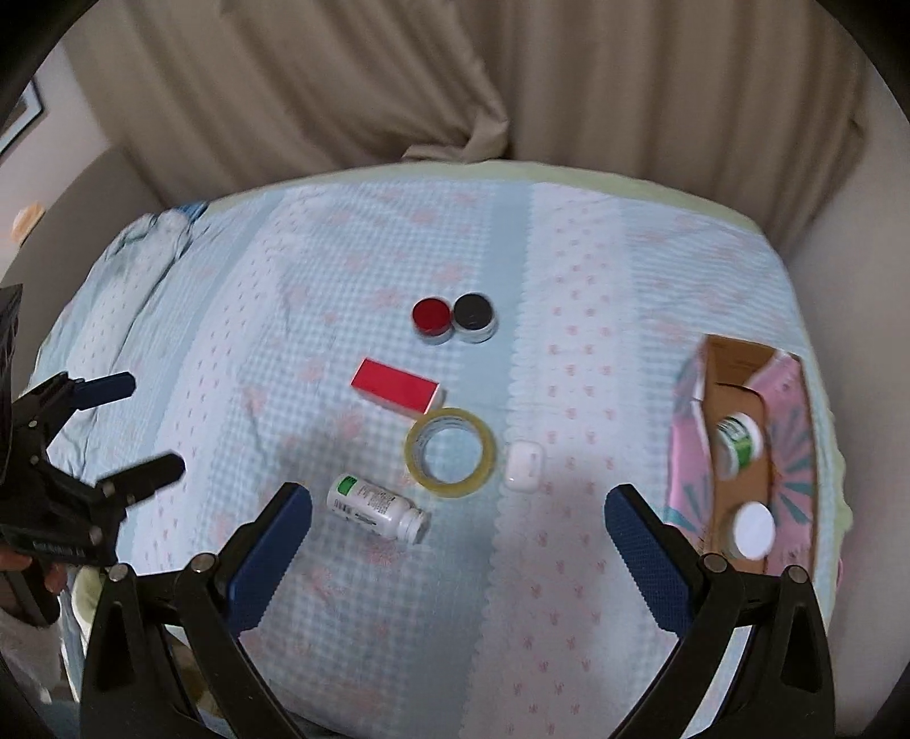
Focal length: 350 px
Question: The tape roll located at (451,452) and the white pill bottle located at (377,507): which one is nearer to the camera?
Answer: The white pill bottle.

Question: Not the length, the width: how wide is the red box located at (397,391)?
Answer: 4.5 cm.

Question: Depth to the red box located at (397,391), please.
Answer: 40.9 cm.

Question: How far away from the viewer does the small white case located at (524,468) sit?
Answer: 37.9 cm.

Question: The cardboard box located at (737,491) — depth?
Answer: 31.7 cm.

